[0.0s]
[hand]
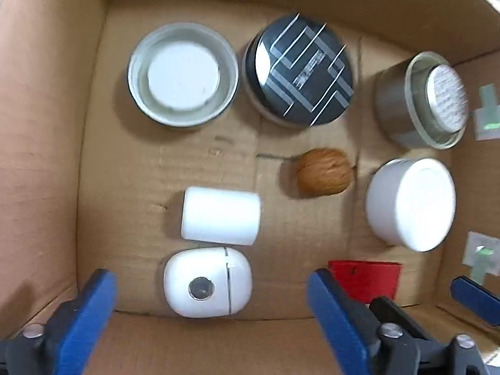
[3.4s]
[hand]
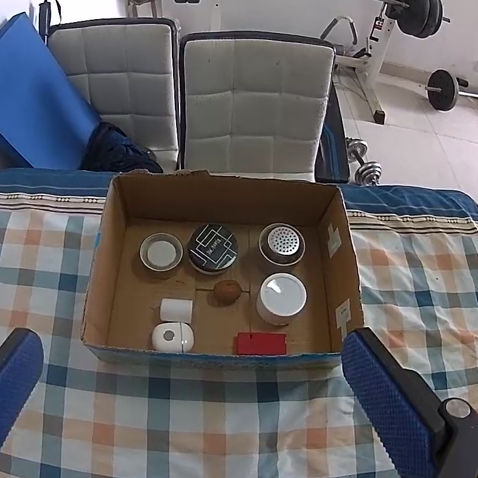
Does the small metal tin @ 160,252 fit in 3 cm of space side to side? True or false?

false

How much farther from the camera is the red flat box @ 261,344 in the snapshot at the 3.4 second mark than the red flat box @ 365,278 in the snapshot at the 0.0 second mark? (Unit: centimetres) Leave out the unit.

28.8

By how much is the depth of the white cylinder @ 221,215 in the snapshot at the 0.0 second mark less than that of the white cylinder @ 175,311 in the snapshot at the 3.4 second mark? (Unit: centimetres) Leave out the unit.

32.8

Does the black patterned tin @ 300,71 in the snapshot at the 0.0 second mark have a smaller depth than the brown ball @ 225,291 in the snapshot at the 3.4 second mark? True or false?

true

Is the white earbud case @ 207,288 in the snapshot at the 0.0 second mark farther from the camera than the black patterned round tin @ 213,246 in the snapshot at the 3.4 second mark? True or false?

false

